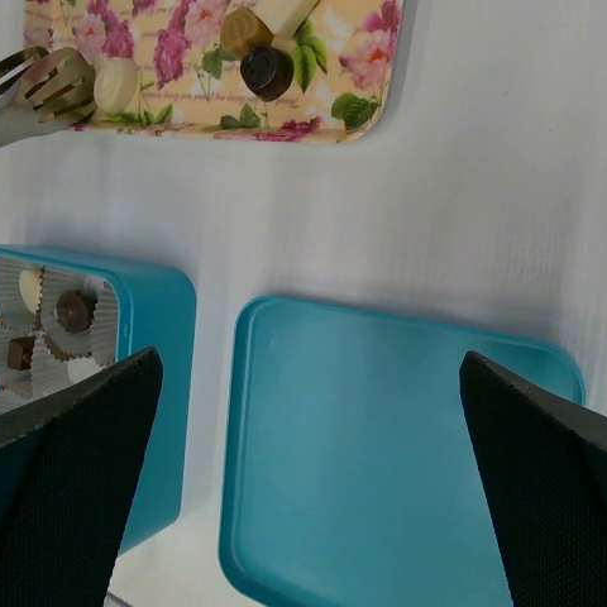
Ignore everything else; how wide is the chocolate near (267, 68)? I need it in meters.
0.028 m.
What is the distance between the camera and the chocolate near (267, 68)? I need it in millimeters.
263 mm.
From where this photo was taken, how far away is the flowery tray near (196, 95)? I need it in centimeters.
30.5 cm.
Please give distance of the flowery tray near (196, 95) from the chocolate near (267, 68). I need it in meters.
0.064 m.
